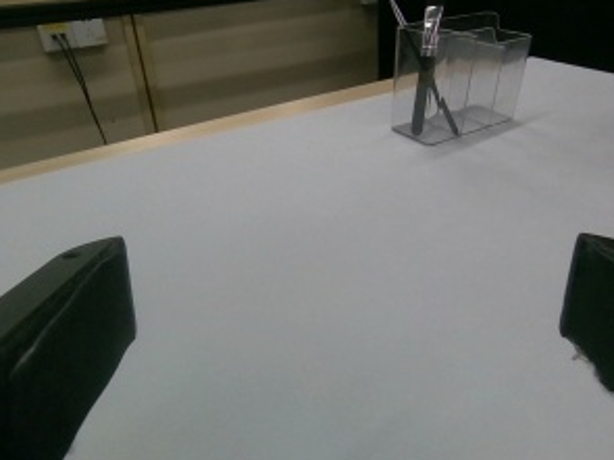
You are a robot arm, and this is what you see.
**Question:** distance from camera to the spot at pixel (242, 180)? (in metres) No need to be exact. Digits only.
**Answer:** 0.38

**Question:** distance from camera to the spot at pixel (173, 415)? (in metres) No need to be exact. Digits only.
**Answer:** 0.20

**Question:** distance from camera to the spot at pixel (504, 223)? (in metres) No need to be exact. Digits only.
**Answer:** 0.32

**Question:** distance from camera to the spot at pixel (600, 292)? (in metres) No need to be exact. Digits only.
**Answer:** 0.09

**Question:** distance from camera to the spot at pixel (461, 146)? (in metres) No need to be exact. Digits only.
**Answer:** 0.42

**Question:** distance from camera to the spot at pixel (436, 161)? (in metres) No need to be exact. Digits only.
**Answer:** 0.40

